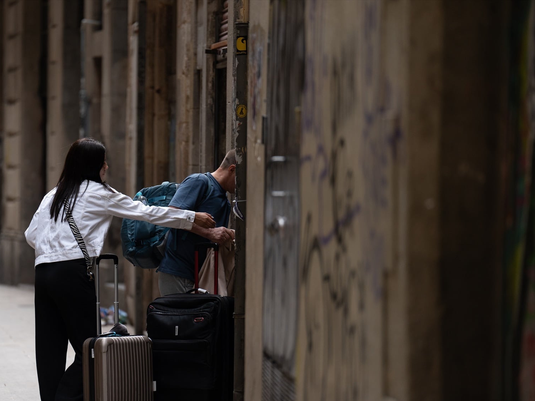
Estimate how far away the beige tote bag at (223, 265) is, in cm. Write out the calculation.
Edges: (233, 240), (231, 295)
Real span ≈ 34.3 cm
Span in the image = √((233 − 231)² + (295 − 240)²) = 55 px
Focal length ≈ 2080 px
Distance = focal length × real span / span in the image = 2080 × 34.3 / 55 = 1297.2 cm
